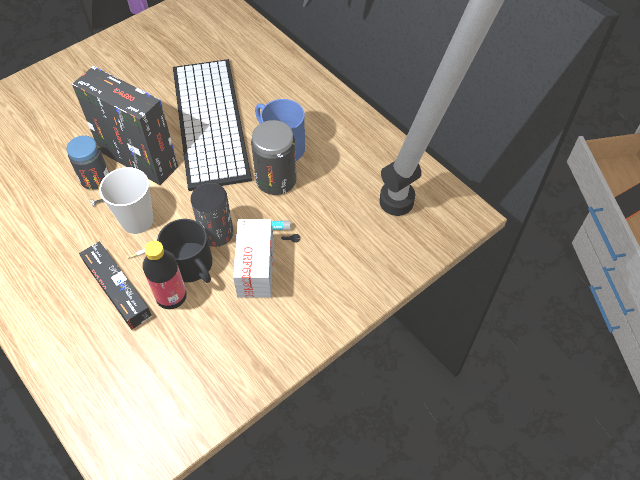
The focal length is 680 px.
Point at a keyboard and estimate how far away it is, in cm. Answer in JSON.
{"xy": [210, 125], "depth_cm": 147.1}
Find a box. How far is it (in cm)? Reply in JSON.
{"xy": [115, 285], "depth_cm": 122.9}
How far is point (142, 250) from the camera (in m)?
1.304
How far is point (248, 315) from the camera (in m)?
1.237
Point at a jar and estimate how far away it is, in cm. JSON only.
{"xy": [87, 161], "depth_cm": 132.1}
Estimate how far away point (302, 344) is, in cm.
120.6
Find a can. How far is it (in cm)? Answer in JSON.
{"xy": [213, 213], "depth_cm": 122.4}
